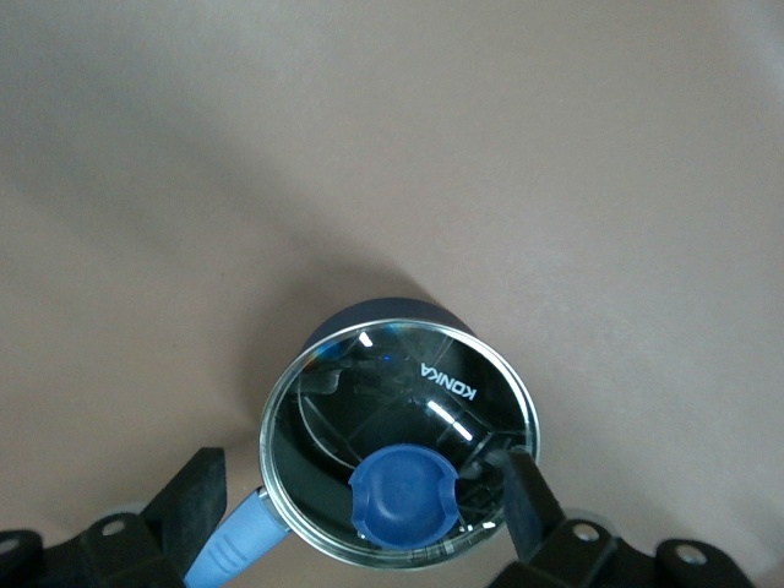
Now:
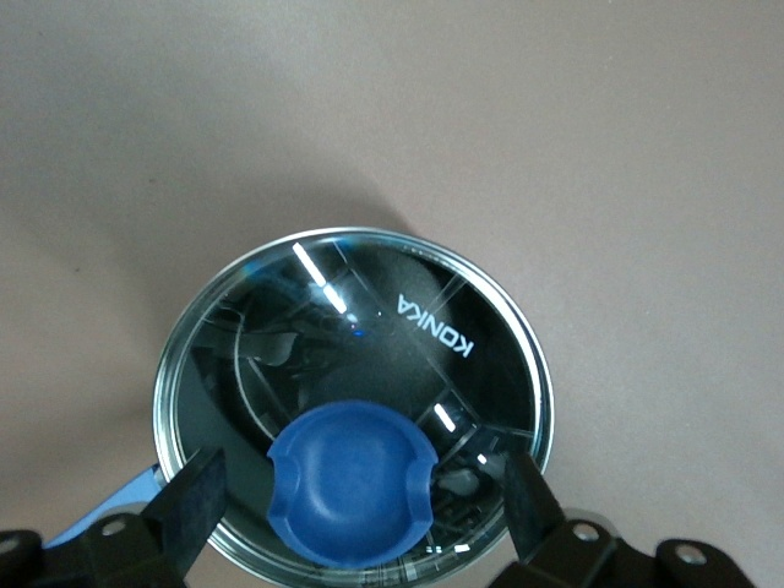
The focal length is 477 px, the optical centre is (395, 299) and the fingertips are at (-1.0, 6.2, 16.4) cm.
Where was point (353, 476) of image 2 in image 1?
[404, 490]
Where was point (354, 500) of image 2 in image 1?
[406, 505]
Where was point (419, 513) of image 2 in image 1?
[449, 510]
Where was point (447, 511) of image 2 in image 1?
[474, 499]
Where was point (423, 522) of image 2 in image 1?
[452, 516]
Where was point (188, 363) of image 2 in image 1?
[277, 419]
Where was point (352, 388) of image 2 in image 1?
[395, 428]
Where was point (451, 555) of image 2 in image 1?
[480, 530]
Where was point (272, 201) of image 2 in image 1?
[314, 280]
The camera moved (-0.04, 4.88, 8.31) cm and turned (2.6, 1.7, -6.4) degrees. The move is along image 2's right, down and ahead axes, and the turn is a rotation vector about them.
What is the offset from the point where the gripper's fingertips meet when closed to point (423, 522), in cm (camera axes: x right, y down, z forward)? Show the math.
In image 1: (452, 516)
Lens distortion: small, but the point shifts too little to triangulate reliably
Depth by eye ≈ 15.5 cm
Right of the camera = (x - centre x) · depth / focal length = (423 - 395) · 15.5 / 477 = 0.9 cm
Down from the camera = (y - centre y) · depth / focal length = (522 - 299) · 15.5 / 477 = 7.2 cm
From the fingertips = (right, down, depth) - fingertips = (0.9, 7.2, 15.5) - (-1.0, 6.2, 16.4) = (1.9, 1.0, -0.9) cm
If I closed now, would that point be between the fingertips? maybe
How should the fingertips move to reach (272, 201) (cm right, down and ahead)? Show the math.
In image 1: (314, 280)
Lens distortion: small
With the camera's turn undone = (314, 280) rotated by (-2.6, -1.7, 6.4) degrees = (301, 292)
Parallax in y = 292 - 201 = 91 px
Pixels from centre = 292 - 299 = -7 px
Depth = (focal length · move down - pixels from centre · move ahead) / parallax = (477 · 4.88 - (-7) · 8.31) / 91 = (2327.76 - (-58.17)) / 91 = 2385.93 / 91 = 26.2 cm
Right of the camera = (x - centre x) · depth / focal length = (272 - 395) · 26.2 / 477 = -6.8 cm
Down from the camera = (y - centre y) · depth / focal length = (201 - 299) · 26.2 / 477 = -5.4 cm
From the fingertips = (right, down, depth) - fingertips = (-6.8, -5.4, 26.2) - (-1.0, 6.2, 16.4) = (-5.8, -11.6, 9.8) cm
If I closed now, would that point be between the fingertips? no
